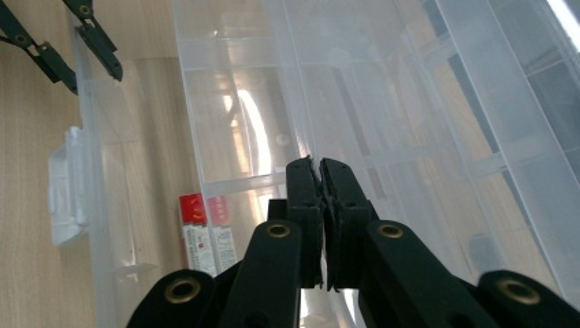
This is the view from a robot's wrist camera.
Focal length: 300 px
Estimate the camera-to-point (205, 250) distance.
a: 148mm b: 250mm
b
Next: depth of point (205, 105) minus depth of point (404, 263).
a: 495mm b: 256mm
b
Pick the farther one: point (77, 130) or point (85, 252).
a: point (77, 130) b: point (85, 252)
b
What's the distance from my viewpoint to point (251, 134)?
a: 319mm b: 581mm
a
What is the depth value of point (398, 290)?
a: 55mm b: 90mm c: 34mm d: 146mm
a
